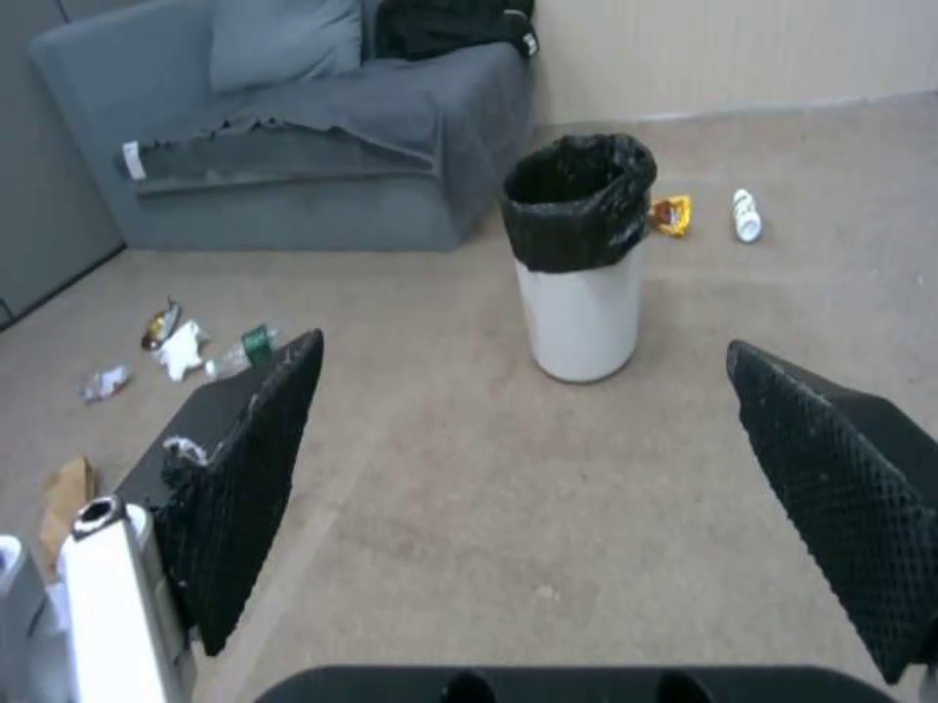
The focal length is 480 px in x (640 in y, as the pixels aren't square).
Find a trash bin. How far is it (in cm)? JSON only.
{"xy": [552, 232], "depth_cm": 71.2}
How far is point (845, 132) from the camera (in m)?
1.28
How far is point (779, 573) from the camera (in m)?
0.56
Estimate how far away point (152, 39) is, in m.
1.68
